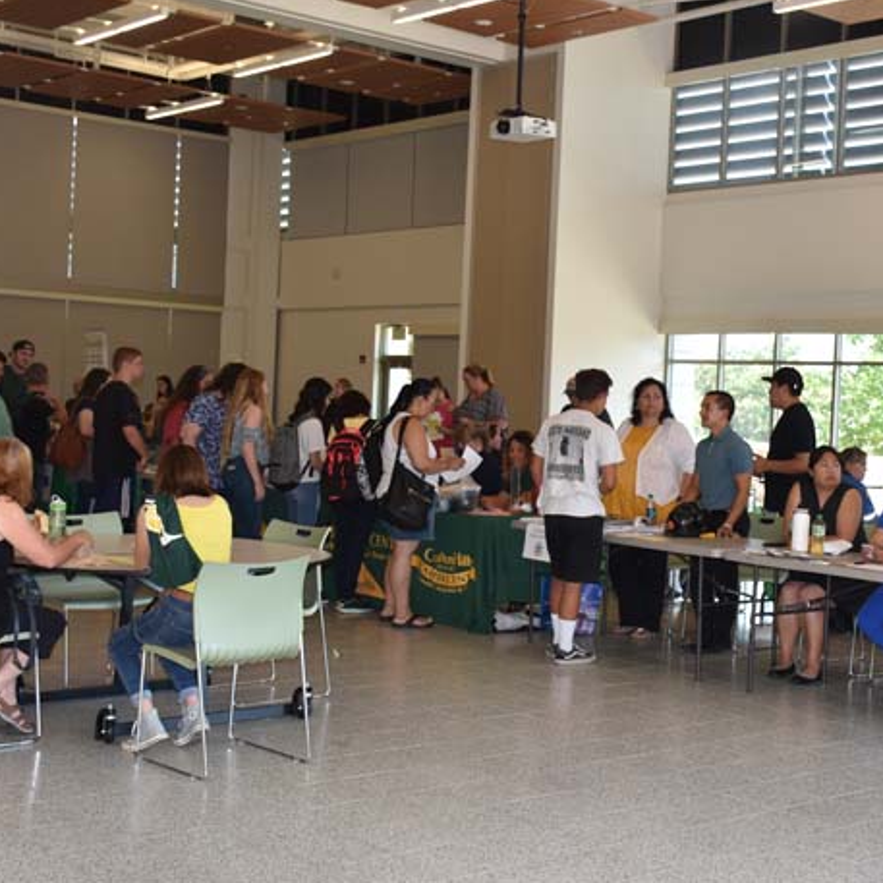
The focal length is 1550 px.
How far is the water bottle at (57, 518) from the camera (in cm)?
635.9
